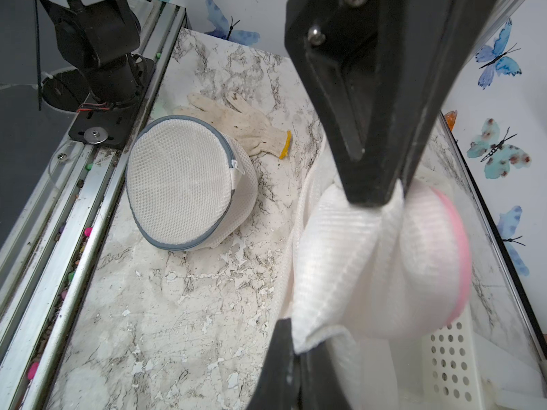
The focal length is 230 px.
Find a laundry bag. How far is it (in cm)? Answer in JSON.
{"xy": [191, 178], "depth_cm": 30.1}
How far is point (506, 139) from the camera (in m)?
0.532
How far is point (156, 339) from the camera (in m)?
0.273
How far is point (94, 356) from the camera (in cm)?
25.3
